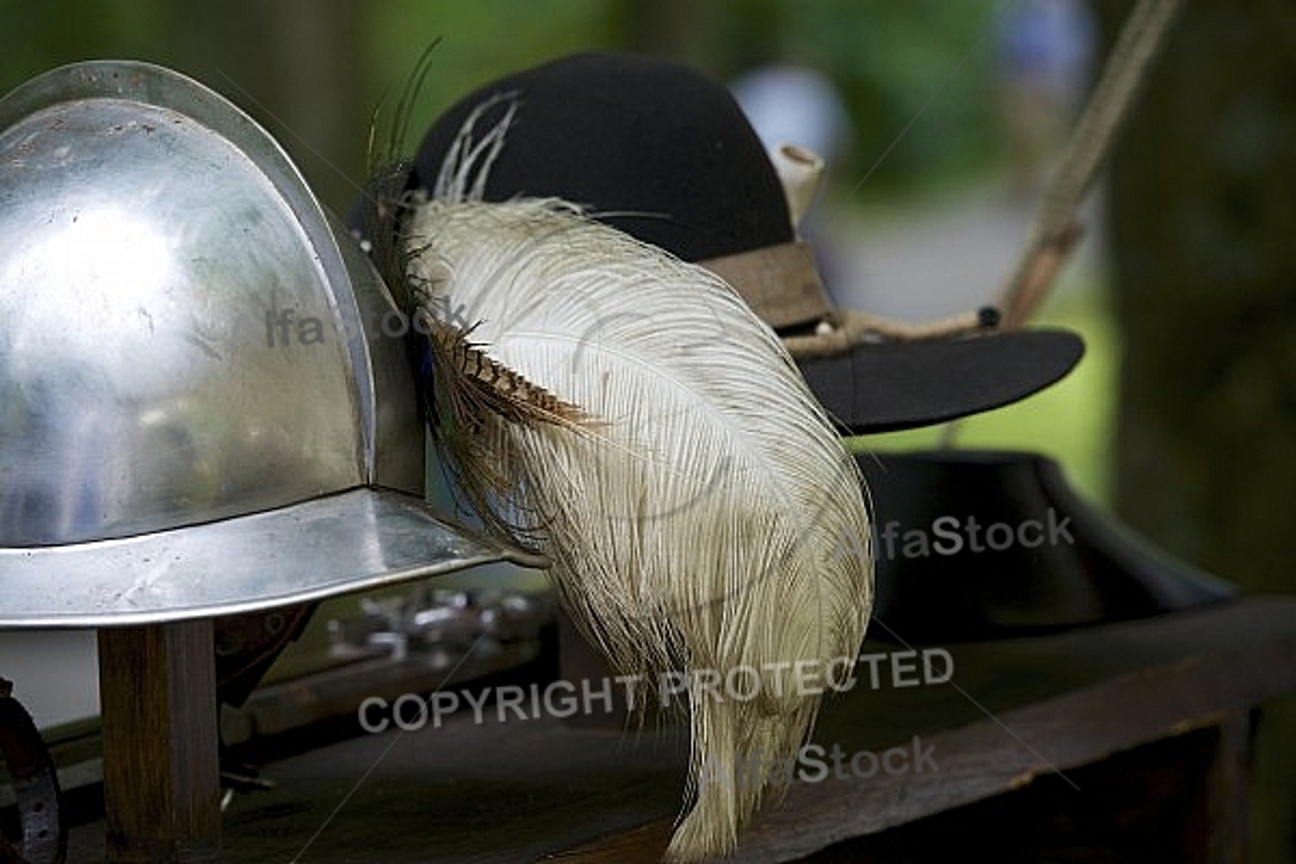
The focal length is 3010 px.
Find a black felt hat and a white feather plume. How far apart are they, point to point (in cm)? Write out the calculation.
Black felt hat: pixel (731, 230), depth ≈ 157.7 cm
White feather plume: pixel (664, 480), depth ≈ 133.1 cm
Offset across the image ≈ 13.2 cm
Depth offset = 157.7 − 133.1 = 24.6 cm
Distance = √(offset across the image² + depth offset²) = √(13.2² + 24.6²) = 27.9 cm
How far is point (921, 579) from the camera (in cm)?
170.0
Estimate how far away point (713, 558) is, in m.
1.329
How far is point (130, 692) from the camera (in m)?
1.350
